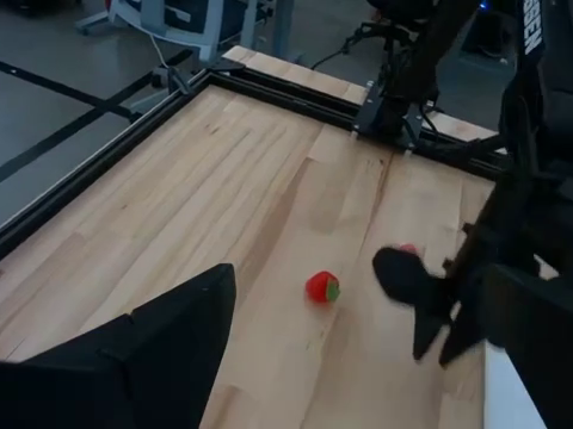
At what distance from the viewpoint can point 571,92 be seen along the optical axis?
0.904 ft

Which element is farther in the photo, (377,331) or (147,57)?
(147,57)

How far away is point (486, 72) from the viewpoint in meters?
2.965

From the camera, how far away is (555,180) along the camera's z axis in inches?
10.25

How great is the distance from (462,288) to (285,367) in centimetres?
21.0

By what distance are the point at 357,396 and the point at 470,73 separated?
10.435ft

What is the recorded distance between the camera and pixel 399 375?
0.429 meters

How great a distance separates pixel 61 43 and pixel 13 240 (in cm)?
257.8

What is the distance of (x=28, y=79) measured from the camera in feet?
7.364

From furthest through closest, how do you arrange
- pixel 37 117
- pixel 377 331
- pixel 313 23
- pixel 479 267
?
1. pixel 313 23
2. pixel 37 117
3. pixel 377 331
4. pixel 479 267

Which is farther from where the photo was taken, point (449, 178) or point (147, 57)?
point (147, 57)

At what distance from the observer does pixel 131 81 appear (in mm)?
2367

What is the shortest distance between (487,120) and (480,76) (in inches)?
27.18

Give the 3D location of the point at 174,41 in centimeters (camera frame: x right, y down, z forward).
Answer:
(-47.4, -74.7, 171.7)

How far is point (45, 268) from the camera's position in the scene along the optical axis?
1.553 feet

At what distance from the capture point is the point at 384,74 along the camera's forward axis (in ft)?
2.212

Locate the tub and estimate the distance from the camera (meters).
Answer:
[509,399], 0.417 meters

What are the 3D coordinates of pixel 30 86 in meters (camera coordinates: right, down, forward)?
(-1.359, -0.685, 2.205)
